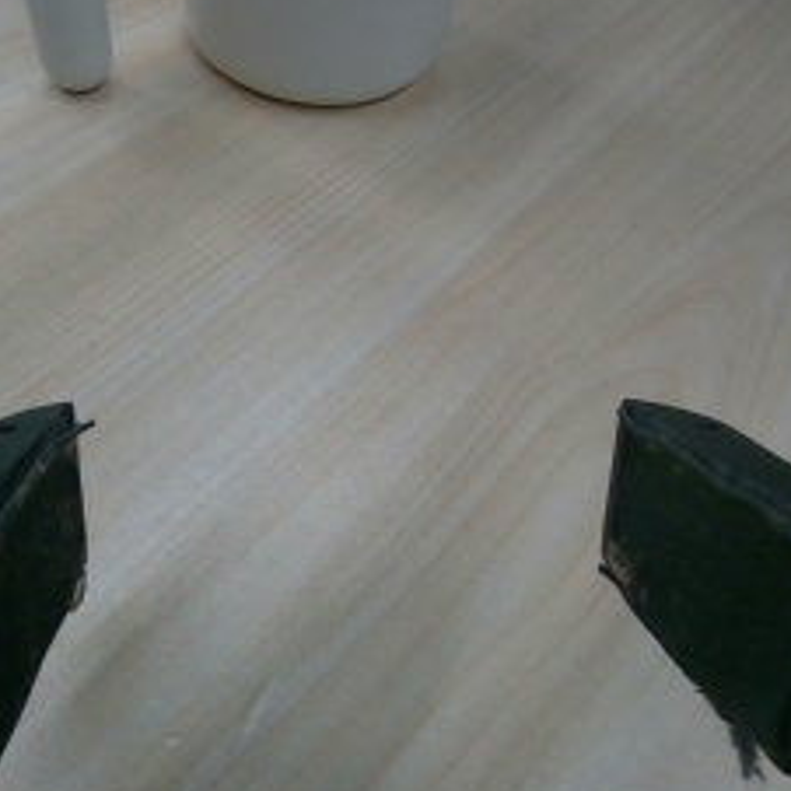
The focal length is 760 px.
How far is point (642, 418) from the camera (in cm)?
8.8
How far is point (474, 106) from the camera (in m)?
0.20
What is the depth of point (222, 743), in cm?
11.2
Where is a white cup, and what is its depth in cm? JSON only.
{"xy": [327, 36], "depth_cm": 17.5}
